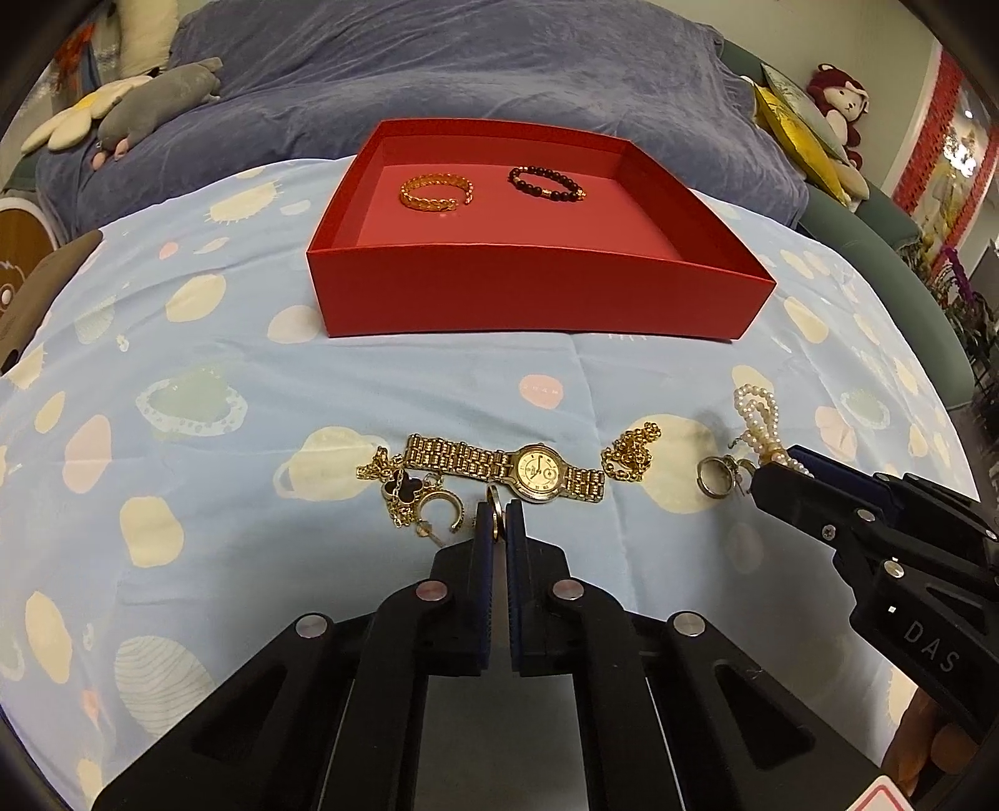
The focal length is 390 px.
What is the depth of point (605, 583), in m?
0.125
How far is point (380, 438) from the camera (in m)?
0.144
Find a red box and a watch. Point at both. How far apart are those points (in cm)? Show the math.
Red box: at (636, 257), depth ≈ 15.2 cm
Watch: at (532, 471), depth ≈ 14.2 cm
Offset across the image ≈ 10.2 cm
Depth offset = 15.2 - 14.2 = 1.0 cm
Straight-line distance = √(offset across the image² + depth offset²) = √(10.2² + 1.0²) = 10.2 cm
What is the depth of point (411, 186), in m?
0.264
